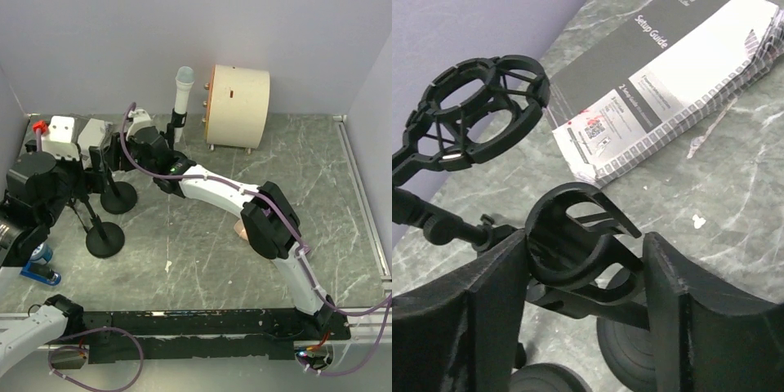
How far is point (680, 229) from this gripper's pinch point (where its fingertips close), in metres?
0.188

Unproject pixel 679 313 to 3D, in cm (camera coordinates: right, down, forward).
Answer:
(2.2, 2.8, 8.5)

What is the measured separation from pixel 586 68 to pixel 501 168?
0.537 feet

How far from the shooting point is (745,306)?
0.219 feet

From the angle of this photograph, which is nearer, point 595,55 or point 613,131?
point 613,131

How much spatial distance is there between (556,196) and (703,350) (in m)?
0.083

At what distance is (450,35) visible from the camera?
1.421ft

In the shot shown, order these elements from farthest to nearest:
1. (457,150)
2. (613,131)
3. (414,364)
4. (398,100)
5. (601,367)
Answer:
(398,100)
(613,131)
(601,367)
(457,150)
(414,364)

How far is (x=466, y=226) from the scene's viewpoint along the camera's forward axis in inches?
10.91

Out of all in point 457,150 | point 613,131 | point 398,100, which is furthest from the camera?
point 398,100

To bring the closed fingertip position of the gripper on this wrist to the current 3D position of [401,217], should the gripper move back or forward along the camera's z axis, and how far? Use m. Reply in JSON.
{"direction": "forward", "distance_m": 0.080}

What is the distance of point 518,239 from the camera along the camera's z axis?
136 mm

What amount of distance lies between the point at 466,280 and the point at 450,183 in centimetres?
42.9

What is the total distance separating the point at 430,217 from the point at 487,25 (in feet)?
1.044

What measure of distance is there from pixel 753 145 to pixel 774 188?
0.046 metres

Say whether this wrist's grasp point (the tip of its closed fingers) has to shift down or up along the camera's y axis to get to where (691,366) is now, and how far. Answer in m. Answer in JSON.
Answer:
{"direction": "down", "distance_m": 0.019}

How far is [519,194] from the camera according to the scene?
0.424m

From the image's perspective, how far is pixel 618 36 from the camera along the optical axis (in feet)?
1.416

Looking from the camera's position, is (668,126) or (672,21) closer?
(668,126)

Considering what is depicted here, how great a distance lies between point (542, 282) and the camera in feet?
0.441

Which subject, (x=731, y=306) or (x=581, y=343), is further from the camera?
(x=581, y=343)

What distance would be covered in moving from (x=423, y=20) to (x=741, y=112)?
36.3 cm

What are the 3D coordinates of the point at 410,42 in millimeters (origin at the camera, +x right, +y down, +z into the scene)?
(-203, -175, 409)

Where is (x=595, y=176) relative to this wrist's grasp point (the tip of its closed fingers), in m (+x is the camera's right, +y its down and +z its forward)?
(0.007, -0.038, 0.207)

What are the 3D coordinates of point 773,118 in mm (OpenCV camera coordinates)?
(170, -71, 315)

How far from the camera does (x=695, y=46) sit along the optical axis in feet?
1.207

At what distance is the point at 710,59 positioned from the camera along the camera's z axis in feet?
1.143
